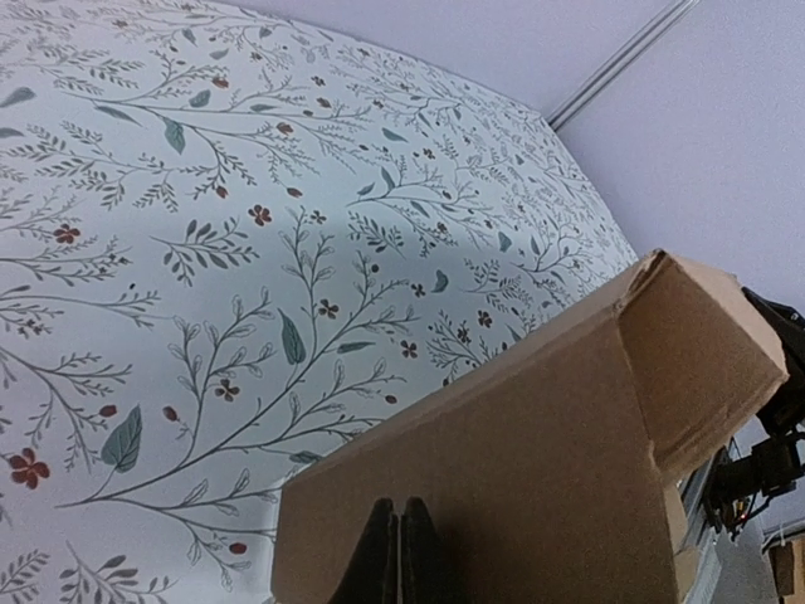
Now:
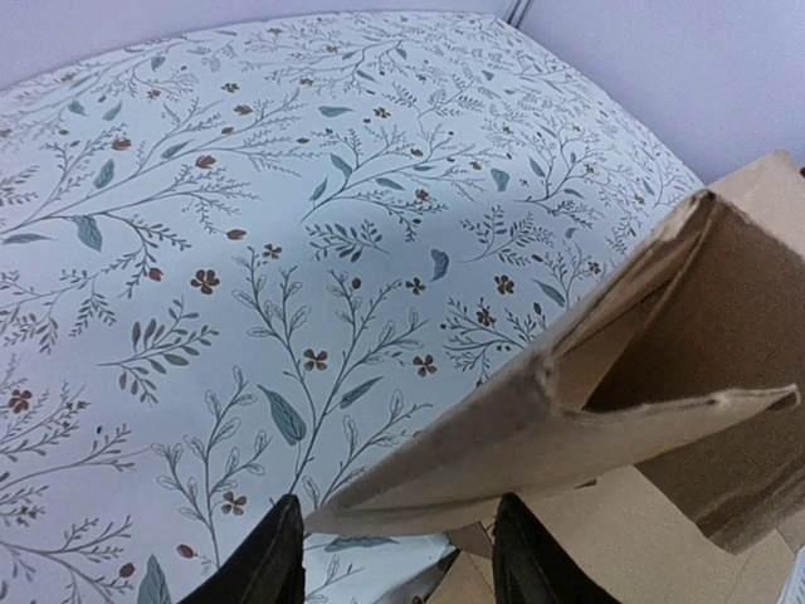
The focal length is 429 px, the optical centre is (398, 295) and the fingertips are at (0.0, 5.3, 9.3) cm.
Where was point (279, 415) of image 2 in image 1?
[288, 337]
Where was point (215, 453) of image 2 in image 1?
[226, 345]
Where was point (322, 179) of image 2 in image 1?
[370, 182]
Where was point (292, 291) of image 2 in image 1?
[325, 252]
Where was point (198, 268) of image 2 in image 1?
[257, 203]
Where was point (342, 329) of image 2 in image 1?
[355, 296]
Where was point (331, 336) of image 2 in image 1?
[345, 297]
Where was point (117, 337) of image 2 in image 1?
[174, 224]
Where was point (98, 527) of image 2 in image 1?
[97, 364]
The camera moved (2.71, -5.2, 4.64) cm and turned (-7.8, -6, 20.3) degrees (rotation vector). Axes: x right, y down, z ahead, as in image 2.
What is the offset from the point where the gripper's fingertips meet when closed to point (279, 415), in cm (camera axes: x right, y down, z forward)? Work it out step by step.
Match in image 1: (288, 337)
Lens distortion: small
With the camera's turn undone = (288, 337) rotated by (7.8, 6, -20.3) degrees = (345, 306)
Disparity in y = 306 - 415 = -109 px
Pixels from centre = 306 - 295 = 11 px
Depth = (focal length · move down - pixels from centre · move ahead) / disparity = (429 · (-5.2) - 11 · 4.64) / (-109) = (-2230.8 - 51.04) / (-109) = -2281.84 / (-109) = 20.9 cm
Right of the camera ≈ -6.1 cm
Down from the camera ≈ 6.2 cm
From the fingertips = (right, down, depth) - fingertips = (-6.1, 6.2, 20.9) - (0.0, 5.3, 9.3) = (-6.1, 0.9, 11.6) cm
Is that point where the fingertips would close? no
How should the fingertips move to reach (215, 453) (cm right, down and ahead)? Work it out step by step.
Match in image 1: (226, 345)
Lens distortion: too large to triangulate
Estimated depth ≈ 18.3 cm
Right of the camera ≈ -8.7 cm
Down from the camera ≈ 7.5 cm
From the fingertips = (right, down, depth) - fingertips = (-8.7, 7.5, 18.3) - (0.0, 5.3, 9.3) = (-8.7, 2.2, 9.0) cm
Is that point where the fingertips would close? no
